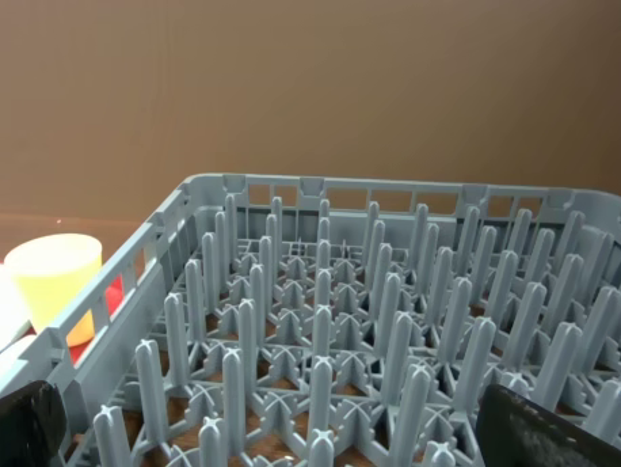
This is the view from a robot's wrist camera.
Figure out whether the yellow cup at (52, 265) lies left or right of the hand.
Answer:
Should be left.
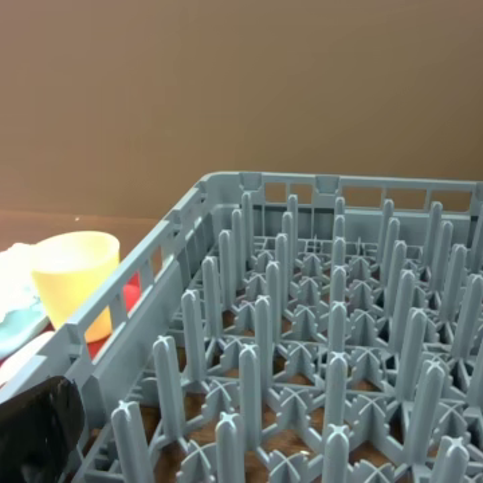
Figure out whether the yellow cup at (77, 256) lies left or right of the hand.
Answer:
Should be left.
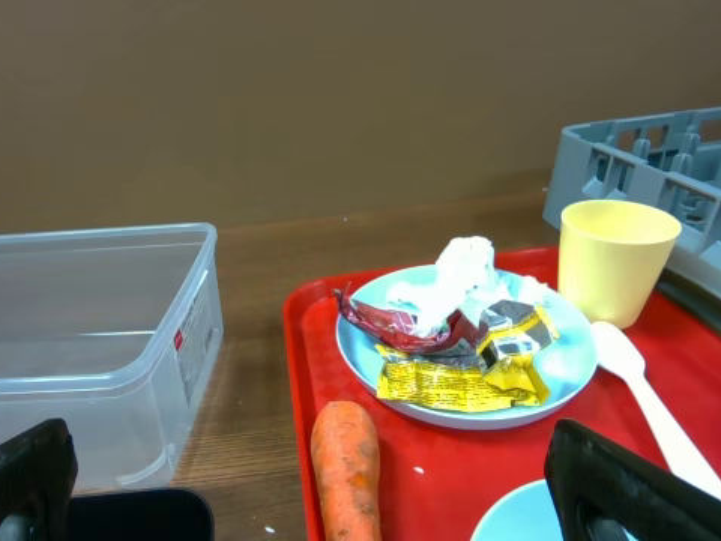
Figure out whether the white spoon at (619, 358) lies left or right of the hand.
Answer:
Should be right.
